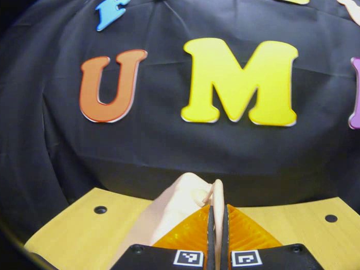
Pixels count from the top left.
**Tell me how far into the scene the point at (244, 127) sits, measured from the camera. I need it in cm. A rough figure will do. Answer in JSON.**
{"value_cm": 42}

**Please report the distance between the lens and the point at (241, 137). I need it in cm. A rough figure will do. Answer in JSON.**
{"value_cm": 43}

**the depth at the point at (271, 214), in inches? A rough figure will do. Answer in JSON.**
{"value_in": 16}

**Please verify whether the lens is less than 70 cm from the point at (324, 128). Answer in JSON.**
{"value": true}

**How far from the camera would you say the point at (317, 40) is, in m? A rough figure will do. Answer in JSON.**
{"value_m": 0.30}

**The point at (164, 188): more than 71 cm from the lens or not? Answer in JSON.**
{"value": false}

